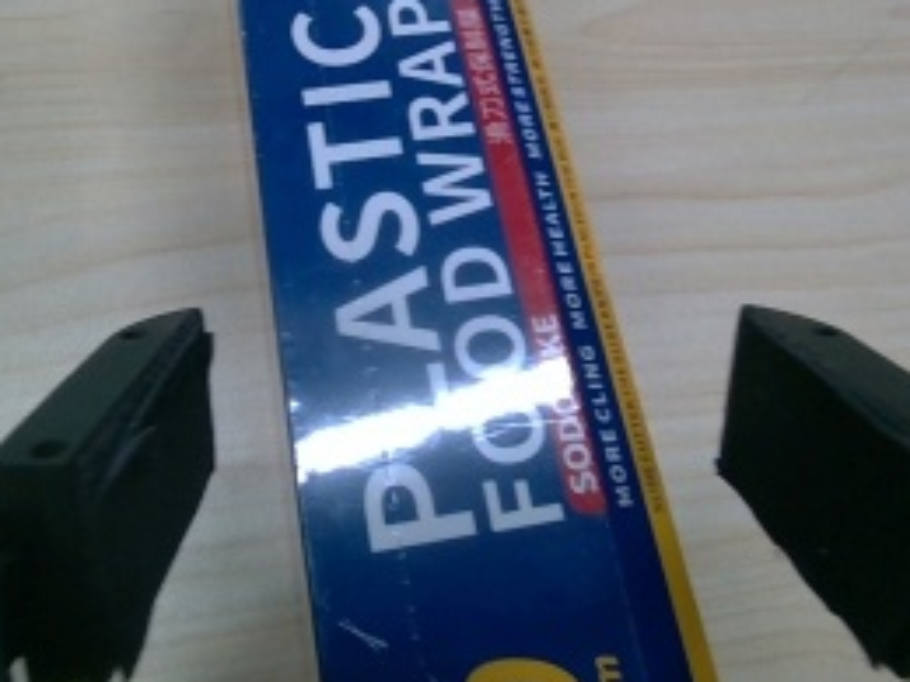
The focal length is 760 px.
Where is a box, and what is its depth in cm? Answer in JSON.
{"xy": [505, 613], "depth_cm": 9.3}
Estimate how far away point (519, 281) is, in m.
0.109
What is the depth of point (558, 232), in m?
0.114
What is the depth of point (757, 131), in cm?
19.9
